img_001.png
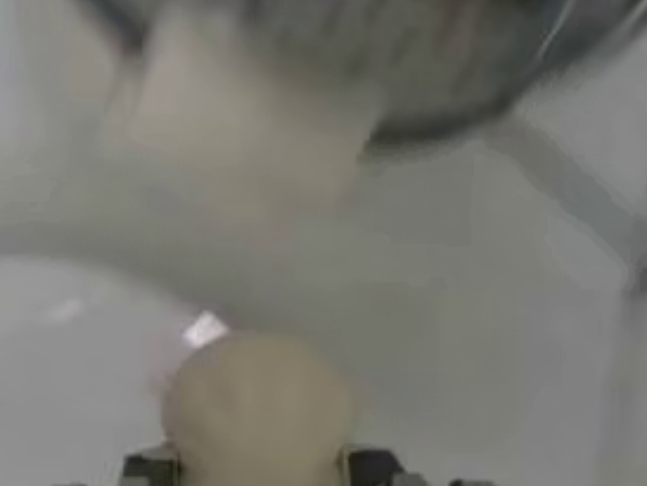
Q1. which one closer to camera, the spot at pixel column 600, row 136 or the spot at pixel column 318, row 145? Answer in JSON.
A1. {"value": "spot at pixel column 318, row 145"}

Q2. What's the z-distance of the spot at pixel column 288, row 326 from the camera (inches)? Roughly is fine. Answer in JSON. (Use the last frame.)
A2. {"value_in": 19}

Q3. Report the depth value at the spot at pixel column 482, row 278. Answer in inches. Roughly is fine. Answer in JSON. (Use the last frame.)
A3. {"value_in": 22}

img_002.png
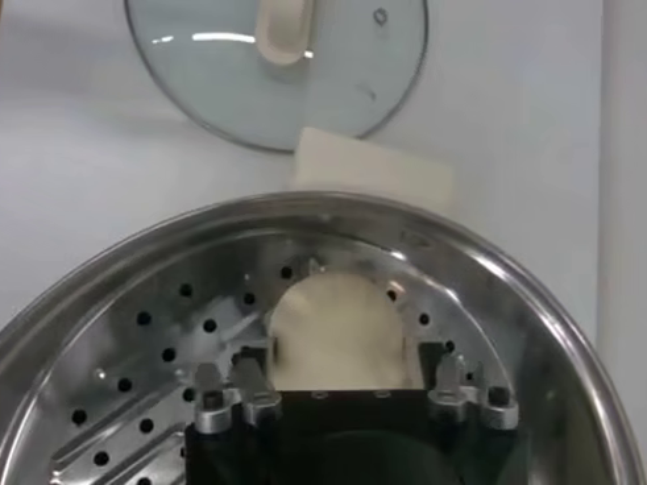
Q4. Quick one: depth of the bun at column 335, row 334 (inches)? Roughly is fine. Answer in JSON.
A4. {"value_in": 9}

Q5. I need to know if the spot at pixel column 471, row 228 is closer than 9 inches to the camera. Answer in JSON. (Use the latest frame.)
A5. {"value": false}

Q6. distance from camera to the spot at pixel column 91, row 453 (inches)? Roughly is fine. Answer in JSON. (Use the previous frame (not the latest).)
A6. {"value_in": 17}

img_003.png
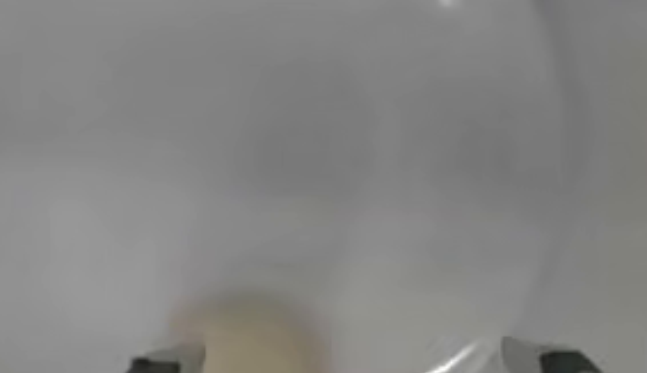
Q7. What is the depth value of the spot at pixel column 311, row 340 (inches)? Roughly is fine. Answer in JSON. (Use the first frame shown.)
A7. {"value_in": 19}

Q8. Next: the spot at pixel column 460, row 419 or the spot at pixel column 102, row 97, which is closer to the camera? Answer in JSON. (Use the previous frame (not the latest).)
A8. {"value": "spot at pixel column 460, row 419"}

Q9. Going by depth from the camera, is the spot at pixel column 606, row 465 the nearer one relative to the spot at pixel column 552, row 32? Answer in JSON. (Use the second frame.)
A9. {"value": true}

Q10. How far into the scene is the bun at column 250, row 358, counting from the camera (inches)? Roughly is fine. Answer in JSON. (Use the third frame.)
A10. {"value_in": 14}

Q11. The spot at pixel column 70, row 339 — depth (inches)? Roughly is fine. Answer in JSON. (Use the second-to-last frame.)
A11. {"value_in": 8}

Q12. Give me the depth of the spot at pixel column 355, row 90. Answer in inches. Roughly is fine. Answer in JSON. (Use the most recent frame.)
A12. {"value_in": 14}

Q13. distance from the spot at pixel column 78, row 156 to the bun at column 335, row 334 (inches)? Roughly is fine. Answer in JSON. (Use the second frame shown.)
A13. {"value_in": 11}

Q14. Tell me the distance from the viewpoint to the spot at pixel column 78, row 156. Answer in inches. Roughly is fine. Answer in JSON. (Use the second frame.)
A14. {"value_in": 14}

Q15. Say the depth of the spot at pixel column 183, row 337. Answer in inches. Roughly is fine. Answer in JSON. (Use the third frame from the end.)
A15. {"value_in": 18}

